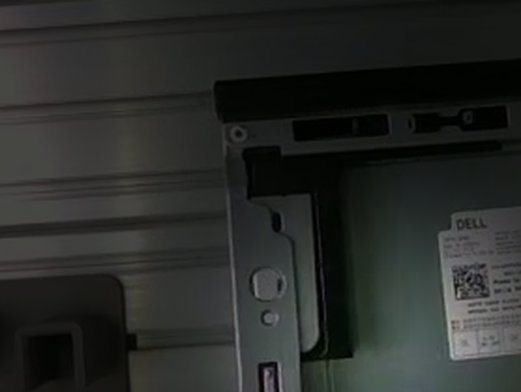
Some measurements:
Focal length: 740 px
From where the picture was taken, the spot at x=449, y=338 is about 213 millimetres away.
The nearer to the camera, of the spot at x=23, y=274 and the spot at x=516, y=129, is the spot at x=516, y=129.
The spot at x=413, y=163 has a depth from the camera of 215 millimetres.
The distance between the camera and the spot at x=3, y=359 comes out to 370 millimetres.
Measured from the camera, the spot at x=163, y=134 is 381 millimetres away.
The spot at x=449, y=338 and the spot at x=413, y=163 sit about 52 millimetres from each other.
